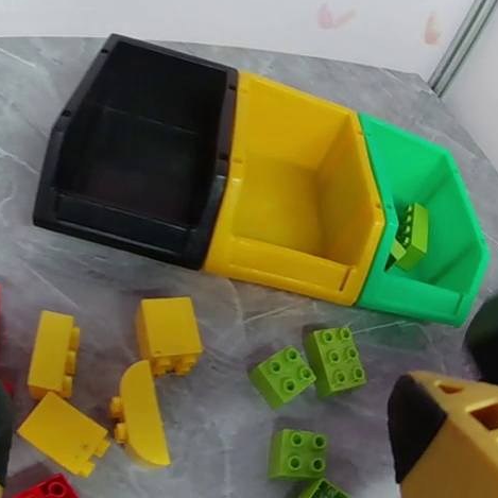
Q1. Which lateral direction decreases the gripper's distance from the yellow container at <299, 225>?
A1. right

Q2. Considering only the image's vertical axis, to reach the light green lego at <331, 353>, which way does the black bin at <134, 171> need to move?
A2. down

Q3. Which way, up or down in the image, would the green container at <414, 169> have to slide to end up at the light green lego at <331, 353>?
A3. down

Q4. Is the green container at <414, 169> to the right of the yellow container at <299, 225> or to the left of it, in the image?
A4. right

Q5. Which way do you shift the gripper sideways to widen the gap between it and the black bin at <134, 171>?
A5. right

Q6. The black bin at <134, 171> doesn't move. Which way, right or left, does the light green lego at <331, 353> need to travel in the image to reach it?
A6. left

Q7. to bring the light green lego at <331, 353> to the green container at <414, 169>, closer to camera or farther from camera?
A7. farther

